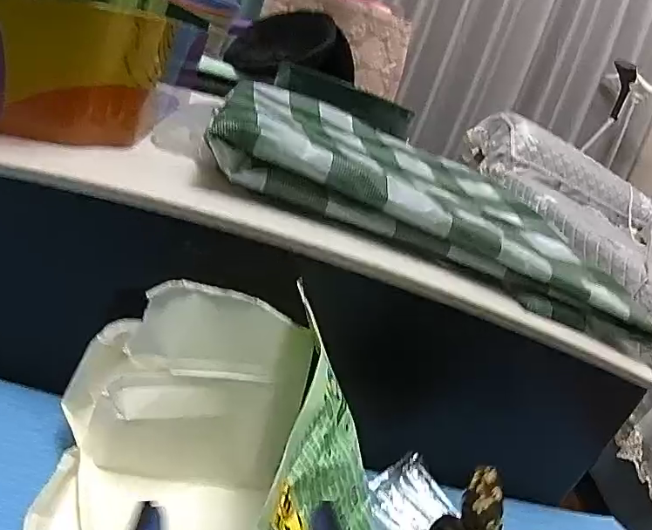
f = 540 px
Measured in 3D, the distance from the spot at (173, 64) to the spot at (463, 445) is 9.8 inches.
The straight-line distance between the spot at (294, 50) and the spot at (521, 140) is 46.1 inches.
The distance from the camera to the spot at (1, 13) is 7.0 inches.
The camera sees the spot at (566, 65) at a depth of 78.6 inches.
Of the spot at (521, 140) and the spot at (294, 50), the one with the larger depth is the spot at (521, 140).
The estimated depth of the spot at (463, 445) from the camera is 9.7 inches.
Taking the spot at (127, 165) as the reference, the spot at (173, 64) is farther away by 2.7 inches.
